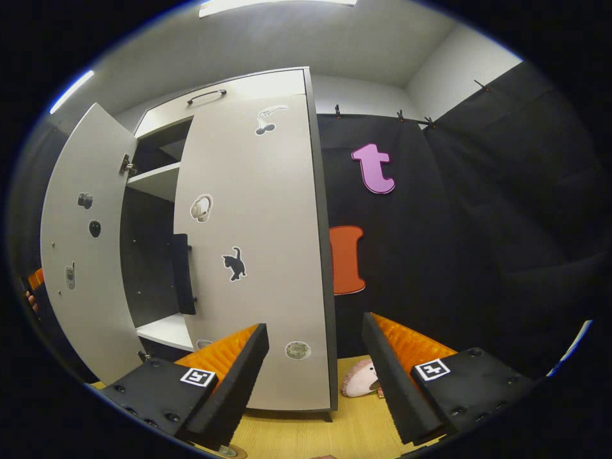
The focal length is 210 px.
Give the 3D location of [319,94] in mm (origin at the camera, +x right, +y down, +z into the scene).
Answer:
(111, -1305, 1367)

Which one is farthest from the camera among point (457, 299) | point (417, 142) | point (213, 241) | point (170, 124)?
point (417, 142)

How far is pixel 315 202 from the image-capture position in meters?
0.32

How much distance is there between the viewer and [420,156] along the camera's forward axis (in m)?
0.86

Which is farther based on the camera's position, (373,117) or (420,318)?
(373,117)

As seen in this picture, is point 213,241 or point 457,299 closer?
point 213,241

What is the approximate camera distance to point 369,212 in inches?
33.26

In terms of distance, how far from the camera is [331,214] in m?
0.85

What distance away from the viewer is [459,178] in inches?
29.18

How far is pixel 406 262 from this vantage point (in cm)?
80.7

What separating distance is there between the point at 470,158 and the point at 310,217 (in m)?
0.91

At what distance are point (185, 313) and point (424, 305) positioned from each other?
3.080 ft

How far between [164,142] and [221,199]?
0.43 metres

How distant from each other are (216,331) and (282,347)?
11.7cm

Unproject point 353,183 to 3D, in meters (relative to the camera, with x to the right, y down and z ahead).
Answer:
(0.209, -0.229, 0.862)

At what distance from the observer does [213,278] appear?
0.30m

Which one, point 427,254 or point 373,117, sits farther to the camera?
point 373,117

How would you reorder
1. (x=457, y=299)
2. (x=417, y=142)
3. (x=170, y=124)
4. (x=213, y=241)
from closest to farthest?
(x=213, y=241) < (x=170, y=124) < (x=457, y=299) < (x=417, y=142)

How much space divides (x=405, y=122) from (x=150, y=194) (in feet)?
4.16

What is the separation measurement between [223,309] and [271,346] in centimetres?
10.8

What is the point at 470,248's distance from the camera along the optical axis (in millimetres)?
689

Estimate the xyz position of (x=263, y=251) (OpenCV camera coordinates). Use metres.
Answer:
(-0.065, 0.038, 0.306)

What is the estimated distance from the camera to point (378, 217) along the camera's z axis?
840 millimetres
